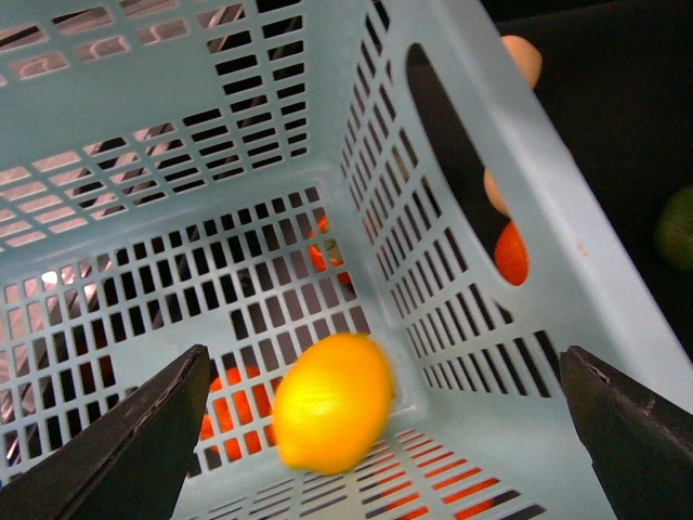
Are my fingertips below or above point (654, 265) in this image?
The fingertips appear below point (654, 265) in the image.
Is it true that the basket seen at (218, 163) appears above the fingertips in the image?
Yes.
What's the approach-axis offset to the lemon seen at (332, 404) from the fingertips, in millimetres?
Roughly 89 millimetres ahead of the tips.
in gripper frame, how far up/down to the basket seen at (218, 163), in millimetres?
Go 20 millimetres down.
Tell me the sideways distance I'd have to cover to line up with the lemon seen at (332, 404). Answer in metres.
Should be 0.016 metres left.
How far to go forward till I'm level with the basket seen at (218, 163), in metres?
I'd say 0.225 metres.
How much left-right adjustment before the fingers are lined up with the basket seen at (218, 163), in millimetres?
100 millimetres left, more or less.
